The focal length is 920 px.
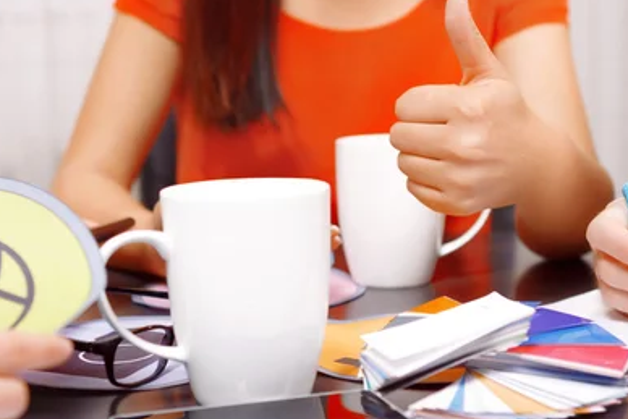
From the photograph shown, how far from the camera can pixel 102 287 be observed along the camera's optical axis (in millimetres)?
523

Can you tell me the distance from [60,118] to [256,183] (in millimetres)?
1122

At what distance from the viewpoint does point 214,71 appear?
1304mm

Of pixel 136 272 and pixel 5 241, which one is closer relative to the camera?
pixel 5 241

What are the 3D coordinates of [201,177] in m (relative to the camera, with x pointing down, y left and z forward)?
(-0.05, 0.18, 1.44)

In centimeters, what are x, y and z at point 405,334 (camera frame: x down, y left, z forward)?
(8, -6, 57)

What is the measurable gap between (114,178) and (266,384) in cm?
77

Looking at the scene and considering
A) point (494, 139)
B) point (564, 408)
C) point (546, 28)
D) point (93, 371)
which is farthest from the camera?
point (546, 28)

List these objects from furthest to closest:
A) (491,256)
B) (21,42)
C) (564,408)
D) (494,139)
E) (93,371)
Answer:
(21,42)
(491,256)
(494,139)
(93,371)
(564,408)

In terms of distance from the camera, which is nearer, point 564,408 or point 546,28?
point 564,408

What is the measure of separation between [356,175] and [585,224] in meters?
0.28

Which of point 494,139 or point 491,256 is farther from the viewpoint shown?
point 491,256

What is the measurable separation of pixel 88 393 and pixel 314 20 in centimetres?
94

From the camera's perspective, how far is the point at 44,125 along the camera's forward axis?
1638 millimetres

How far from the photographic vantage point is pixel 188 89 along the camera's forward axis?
1.37 metres

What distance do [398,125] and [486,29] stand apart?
0.60 m

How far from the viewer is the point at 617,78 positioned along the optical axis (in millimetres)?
1948

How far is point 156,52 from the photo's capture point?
1371 millimetres

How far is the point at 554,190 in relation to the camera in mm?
982

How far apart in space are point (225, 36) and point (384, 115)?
0.27 m

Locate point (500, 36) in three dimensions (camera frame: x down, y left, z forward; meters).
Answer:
(-0.25, -0.27, 1.36)

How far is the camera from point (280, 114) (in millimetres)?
1400

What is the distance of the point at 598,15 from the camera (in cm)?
191
